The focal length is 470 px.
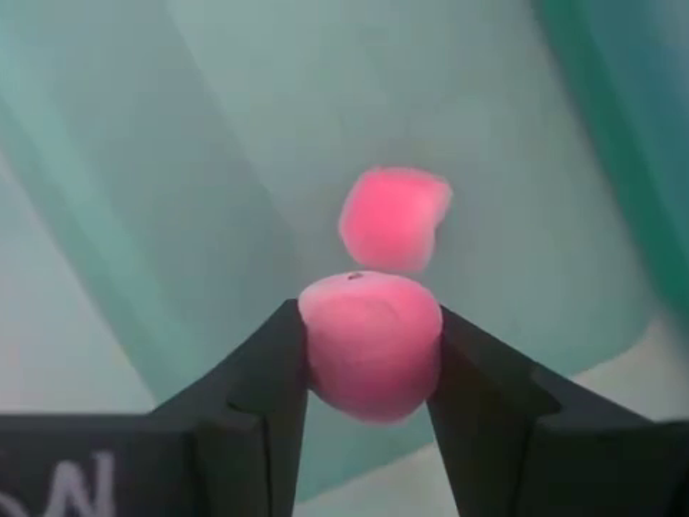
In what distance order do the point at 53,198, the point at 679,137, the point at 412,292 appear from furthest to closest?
the point at 53,198
the point at 679,137
the point at 412,292

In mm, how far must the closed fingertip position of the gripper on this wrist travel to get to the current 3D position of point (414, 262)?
33

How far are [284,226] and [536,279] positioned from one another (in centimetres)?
8.3

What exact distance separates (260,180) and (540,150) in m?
0.088

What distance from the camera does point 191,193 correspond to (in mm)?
149

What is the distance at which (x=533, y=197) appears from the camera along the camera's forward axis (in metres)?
0.150

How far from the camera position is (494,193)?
15.0 centimetres

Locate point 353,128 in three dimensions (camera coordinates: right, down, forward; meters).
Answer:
(0.003, -0.041, 0.146)

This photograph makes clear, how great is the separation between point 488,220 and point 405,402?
0.265 feet

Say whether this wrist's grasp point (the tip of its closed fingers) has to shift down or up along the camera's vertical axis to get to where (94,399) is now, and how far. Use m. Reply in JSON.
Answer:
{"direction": "down", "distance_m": 0.032}

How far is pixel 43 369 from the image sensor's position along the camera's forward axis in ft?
0.517

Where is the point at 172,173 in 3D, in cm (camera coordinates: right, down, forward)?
(-5.6, -2.8, 14.7)

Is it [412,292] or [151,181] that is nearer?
[412,292]

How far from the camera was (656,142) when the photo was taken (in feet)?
0.436

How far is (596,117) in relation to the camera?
0.144 meters

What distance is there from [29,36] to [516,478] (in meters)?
0.174

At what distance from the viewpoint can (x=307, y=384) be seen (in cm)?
10.0

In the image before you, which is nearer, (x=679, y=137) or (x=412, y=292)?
(x=412, y=292)

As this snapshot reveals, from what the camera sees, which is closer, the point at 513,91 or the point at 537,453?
the point at 537,453

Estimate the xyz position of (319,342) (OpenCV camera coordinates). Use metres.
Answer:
(-0.005, 0.016, 0.089)

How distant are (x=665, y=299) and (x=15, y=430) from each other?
0.579ft

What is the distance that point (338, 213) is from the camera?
0.151 meters

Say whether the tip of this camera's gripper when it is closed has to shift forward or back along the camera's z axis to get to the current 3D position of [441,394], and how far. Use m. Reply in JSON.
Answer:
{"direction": "back", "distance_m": 0.019}

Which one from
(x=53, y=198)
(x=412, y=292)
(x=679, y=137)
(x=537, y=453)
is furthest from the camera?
(x=53, y=198)

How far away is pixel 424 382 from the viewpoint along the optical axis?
9.0 cm

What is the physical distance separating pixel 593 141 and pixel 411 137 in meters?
0.056

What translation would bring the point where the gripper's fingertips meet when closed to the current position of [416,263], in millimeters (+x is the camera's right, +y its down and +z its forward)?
(16, -17, 23)
